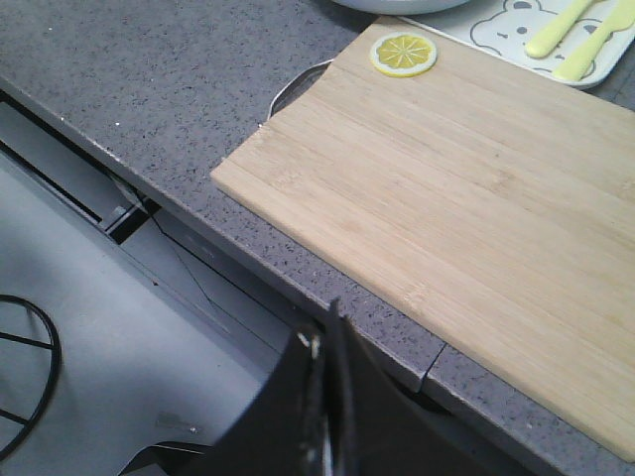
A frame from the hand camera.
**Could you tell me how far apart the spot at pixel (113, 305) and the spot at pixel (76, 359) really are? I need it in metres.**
0.151 metres

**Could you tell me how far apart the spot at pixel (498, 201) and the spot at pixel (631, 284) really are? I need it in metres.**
0.094 metres

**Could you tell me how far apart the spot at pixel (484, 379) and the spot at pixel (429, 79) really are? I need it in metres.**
0.248 metres

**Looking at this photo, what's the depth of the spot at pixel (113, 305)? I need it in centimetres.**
128.1 centimetres

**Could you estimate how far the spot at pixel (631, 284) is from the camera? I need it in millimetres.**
304 millimetres

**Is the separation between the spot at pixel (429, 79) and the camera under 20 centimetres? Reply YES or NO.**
NO

